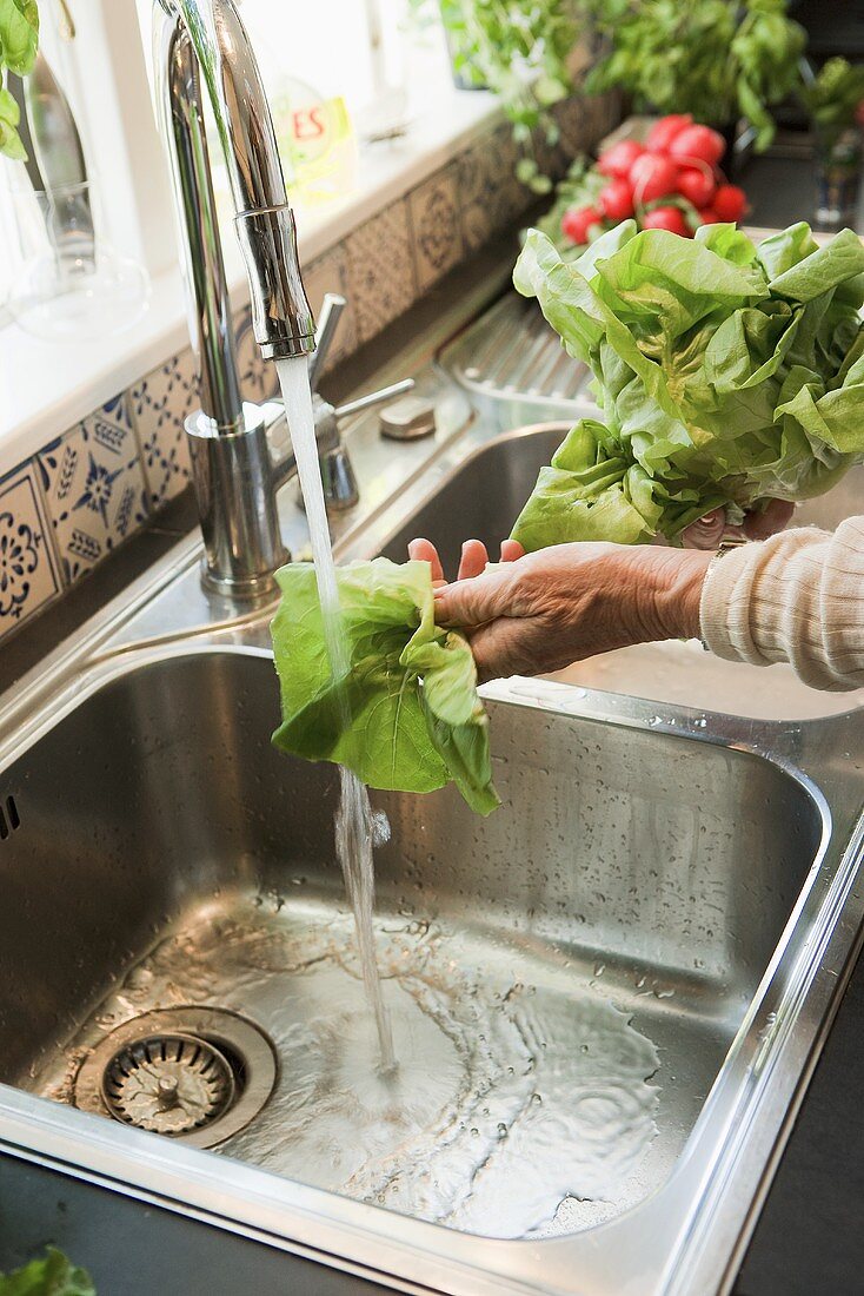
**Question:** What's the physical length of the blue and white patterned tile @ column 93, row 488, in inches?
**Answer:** 4.5in

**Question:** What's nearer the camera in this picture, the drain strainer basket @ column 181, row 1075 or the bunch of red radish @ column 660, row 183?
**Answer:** the drain strainer basket

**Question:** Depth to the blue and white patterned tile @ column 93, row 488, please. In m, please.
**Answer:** 1.321m

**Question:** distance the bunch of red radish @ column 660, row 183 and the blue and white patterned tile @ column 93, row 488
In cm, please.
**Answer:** 51.3cm

